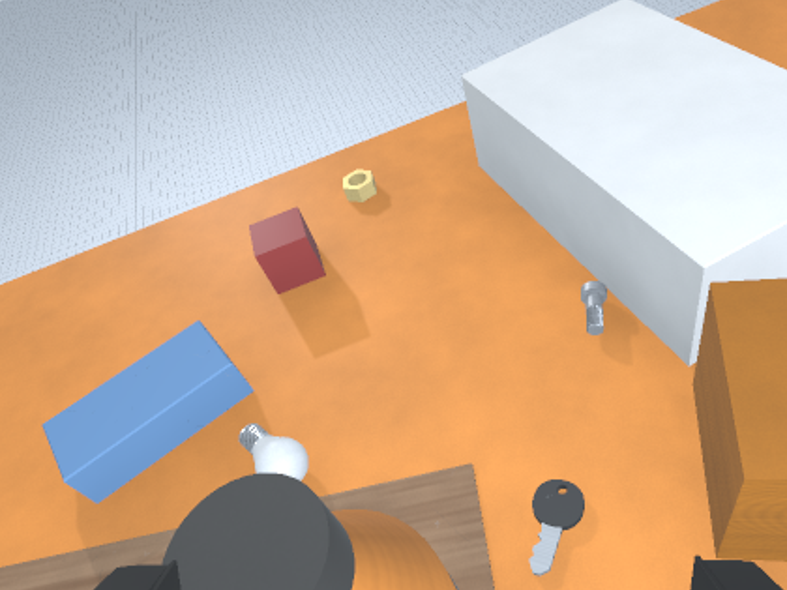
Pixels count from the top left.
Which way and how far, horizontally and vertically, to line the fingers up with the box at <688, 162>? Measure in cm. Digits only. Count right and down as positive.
[10.6, -6.2]

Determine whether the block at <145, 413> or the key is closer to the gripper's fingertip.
key

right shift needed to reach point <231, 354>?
No.

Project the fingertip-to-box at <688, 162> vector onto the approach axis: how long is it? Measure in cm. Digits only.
19.5

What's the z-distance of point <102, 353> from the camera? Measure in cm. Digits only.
36.1

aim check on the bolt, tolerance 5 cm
No.

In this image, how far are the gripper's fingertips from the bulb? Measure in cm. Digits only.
18.7

